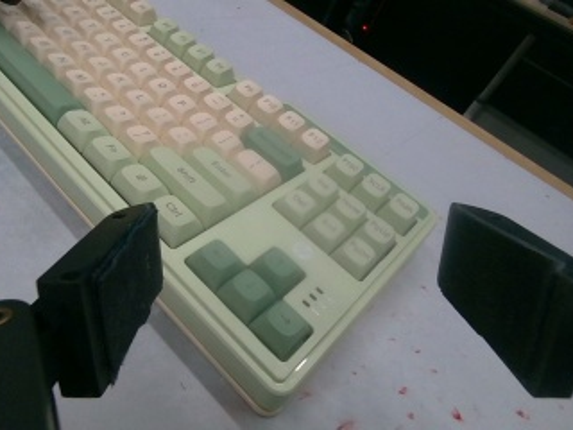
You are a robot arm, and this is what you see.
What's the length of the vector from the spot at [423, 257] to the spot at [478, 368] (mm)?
73mm
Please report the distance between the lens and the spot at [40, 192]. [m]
0.184m
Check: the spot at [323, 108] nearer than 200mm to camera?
no
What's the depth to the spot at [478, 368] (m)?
0.208m
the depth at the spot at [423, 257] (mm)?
256mm
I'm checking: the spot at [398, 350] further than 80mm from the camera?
yes
